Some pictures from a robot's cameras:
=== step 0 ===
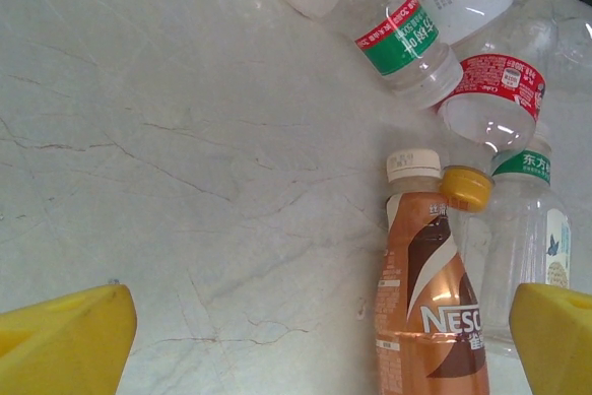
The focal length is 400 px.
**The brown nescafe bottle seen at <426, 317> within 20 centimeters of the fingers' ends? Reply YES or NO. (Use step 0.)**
YES

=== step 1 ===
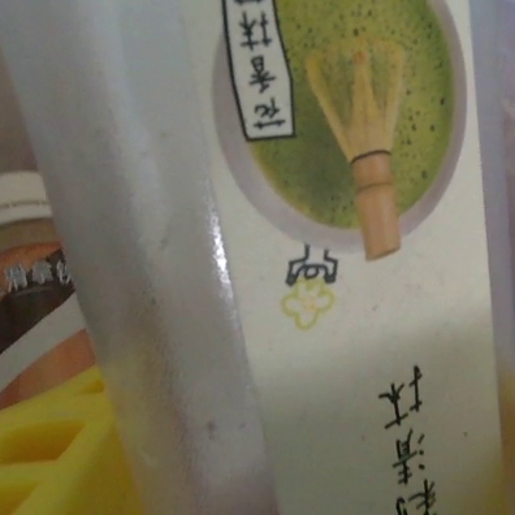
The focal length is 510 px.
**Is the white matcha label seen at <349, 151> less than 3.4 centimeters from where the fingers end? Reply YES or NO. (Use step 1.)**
NO

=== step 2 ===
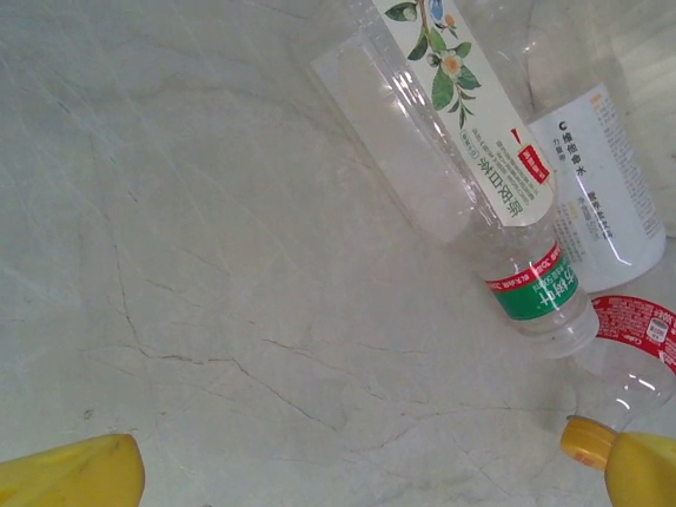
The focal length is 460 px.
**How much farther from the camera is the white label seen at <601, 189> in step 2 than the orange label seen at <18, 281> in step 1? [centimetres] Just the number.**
9.1

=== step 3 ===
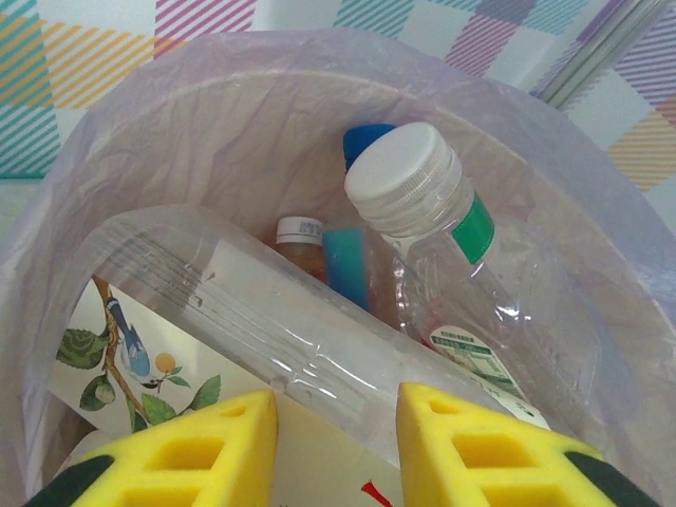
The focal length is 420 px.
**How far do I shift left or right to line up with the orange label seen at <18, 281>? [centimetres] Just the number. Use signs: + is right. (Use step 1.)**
-8.7

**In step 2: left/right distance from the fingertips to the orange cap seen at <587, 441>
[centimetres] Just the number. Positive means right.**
+11.8

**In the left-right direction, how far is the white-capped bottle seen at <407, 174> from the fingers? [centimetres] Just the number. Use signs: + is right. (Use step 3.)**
+2.4

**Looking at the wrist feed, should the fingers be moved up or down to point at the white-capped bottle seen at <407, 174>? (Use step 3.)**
up

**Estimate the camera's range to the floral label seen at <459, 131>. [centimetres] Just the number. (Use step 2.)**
19.1

